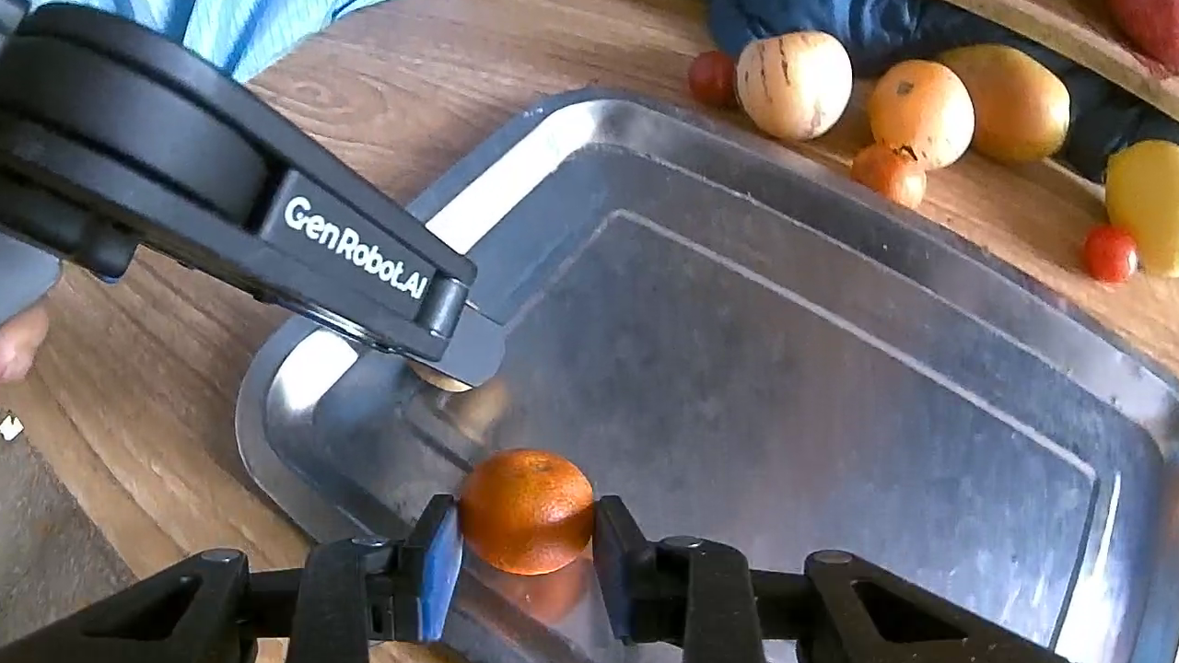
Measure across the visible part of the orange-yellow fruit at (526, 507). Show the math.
Real span: about 2.5 cm
Endpoints: (526, 449), (526, 574)
Span in the image = 574 - 449 = 125 px
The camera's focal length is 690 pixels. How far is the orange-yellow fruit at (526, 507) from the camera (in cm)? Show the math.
Depth = focal length * real span / span in the image = 690 * 2.5 / 125 = 13.8 cm
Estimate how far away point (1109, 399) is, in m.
0.173
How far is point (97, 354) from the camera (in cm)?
22.5
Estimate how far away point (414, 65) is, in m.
0.315
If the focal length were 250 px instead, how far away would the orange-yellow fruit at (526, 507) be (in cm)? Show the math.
Depth = focal length * real span / span in the image = 250 * 2.5 / 125 = 5.0 cm
